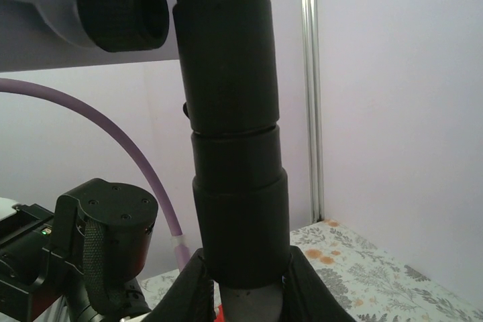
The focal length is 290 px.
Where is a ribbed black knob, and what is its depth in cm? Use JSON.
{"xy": [125, 23], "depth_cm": 6.5}
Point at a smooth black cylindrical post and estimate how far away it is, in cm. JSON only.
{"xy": [225, 28], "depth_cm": 6.1}
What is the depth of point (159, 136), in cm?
68.7
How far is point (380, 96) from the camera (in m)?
0.623
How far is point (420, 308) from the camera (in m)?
0.531
